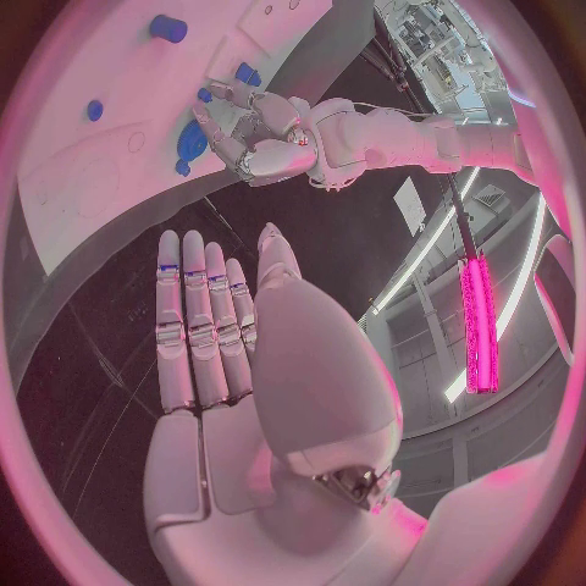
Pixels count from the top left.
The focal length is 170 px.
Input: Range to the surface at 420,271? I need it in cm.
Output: Depth: 234.2 centimetres.
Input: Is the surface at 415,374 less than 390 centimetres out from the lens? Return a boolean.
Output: True
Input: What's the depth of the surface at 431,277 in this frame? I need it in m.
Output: 2.441 metres.
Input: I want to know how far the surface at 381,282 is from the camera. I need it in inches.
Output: The camera is 42.8 inches from the surface at 381,282.
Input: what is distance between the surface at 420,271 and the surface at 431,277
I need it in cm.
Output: About 43.5 centimetres, straight-line.
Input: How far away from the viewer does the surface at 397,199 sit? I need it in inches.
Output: I'd say 36.0 inches.
